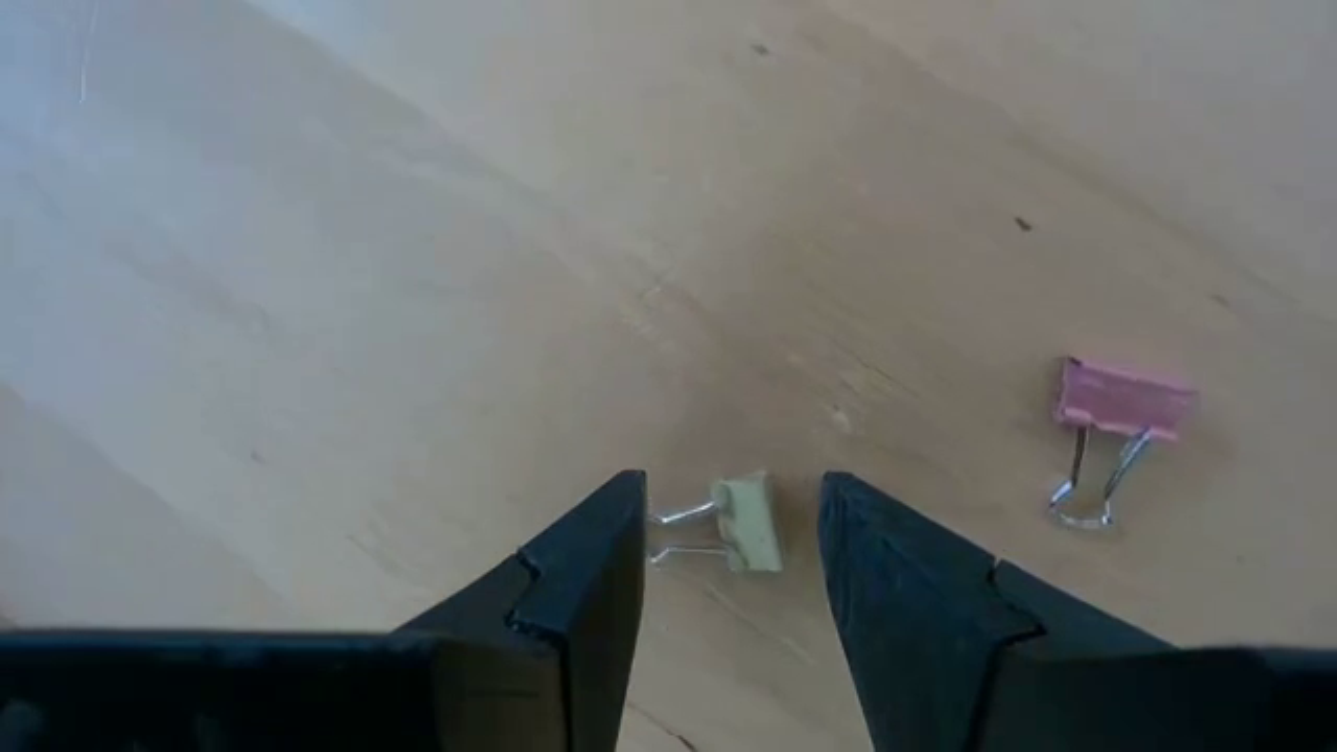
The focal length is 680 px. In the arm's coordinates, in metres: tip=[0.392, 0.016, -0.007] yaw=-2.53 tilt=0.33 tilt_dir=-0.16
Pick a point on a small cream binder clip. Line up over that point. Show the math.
Small cream binder clip: pixel (744, 521)
Spot straight below the gripper: (736, 502)
Error right in the picture ~ 0.001 m
Error up in the picture ~ -0.003 m
Picture right, in the arm's axes = (cos(yaw), sin(yaw)) = (cos(-2.53), sin(-2.53)) = (-0.819, -0.574)
Picture up, in the arm's axes = (-sin(yaw), cos(yaw)) = (0.574, -0.819)
Move = error right * picture right + error up * picture up = 0.001 * (-0.819, -0.574) + (-0.003) * (0.574, -0.819) = (-0.003, 0.002) m
New position = tip + move = (0.392, 0.016) + (-0.003, 0.002) = (0.389, 0.018) m
Distance to move = sqrt((-0.003)**2 + 0.002**2) = 0.004 m
Lined up already (within 0.02 m)? 0.004 < 0.02, so yes
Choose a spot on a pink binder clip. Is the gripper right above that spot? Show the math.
Pink binder clip: pixel (1120, 402)
Spot straight below the gripper: (736, 502)
Error right in the picture ~ 0.055 m
Error up in the picture ~ 0.018 m
Picture right, in the arm's axes = (cos(yaw), sin(yaw)) = (cos(-2.53), sin(-2.53)) = (-0.819, -0.574)
Picture up, in the arm's axes = (-sin(yaw), cos(yaw)) = (0.574, -0.819)
Move = error right * picture right + error up * picture up = 0.055 * (-0.819, -0.574) + 0.018 * (0.574, -0.819) = (-0.035, -0.046) m
New position = tip + move = (0.392, 0.016) + (-0.035, -0.046) = (0.357, -0.030) m
Distance to move = sqrt((-0.035)**2 + (-0.046)**2) = 0.058 m
Lined up (within 0.02 m)? 0.058 >= 0.02, so no
